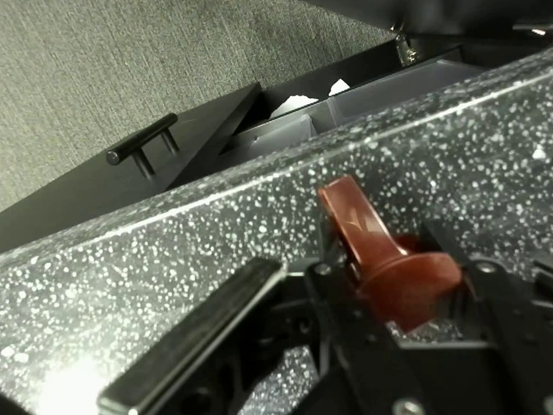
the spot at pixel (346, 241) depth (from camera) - 15 centimetres
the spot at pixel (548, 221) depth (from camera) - 18 centimetres
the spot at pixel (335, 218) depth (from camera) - 16 centimetres
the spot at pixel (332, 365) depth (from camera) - 9 centimetres
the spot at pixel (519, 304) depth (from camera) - 10 centimetres
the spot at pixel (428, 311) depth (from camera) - 13 centimetres
